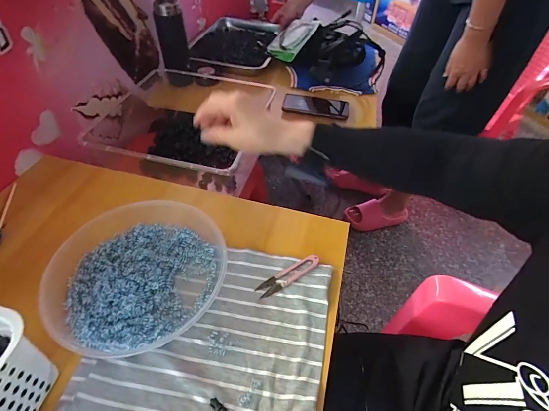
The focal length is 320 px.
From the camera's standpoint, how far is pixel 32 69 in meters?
0.572

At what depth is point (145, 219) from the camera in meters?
0.494

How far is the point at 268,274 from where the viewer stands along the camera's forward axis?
46.2 cm

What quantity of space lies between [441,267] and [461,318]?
0.699 meters

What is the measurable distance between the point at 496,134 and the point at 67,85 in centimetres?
137.6

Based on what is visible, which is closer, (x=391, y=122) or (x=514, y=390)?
(x=514, y=390)

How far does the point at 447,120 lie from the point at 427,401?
792mm

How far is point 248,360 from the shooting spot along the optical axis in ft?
1.254

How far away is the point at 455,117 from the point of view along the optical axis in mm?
931

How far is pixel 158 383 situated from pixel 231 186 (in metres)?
0.415

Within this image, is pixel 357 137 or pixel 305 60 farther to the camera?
pixel 305 60

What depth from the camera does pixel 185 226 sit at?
0.493 m

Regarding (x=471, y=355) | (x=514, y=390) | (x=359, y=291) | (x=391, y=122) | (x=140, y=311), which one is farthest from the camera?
(x=391, y=122)

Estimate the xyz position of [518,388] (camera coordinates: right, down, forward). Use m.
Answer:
(0.179, 0.134, 0.233)

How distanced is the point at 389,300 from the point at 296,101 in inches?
27.10

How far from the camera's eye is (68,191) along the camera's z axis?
0.566 metres

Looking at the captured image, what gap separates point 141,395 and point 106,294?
0.427 ft

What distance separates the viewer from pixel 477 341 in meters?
0.290

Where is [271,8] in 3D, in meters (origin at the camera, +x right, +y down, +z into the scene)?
(-0.013, -0.963, 1.550)

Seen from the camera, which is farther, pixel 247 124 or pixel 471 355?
pixel 247 124

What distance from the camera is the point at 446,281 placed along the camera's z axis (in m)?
0.506

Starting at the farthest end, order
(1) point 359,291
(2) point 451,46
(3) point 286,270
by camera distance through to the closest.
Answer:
(1) point 359,291 > (2) point 451,46 > (3) point 286,270

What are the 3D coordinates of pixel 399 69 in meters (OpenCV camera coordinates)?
(0.425, -0.463, 1.078)
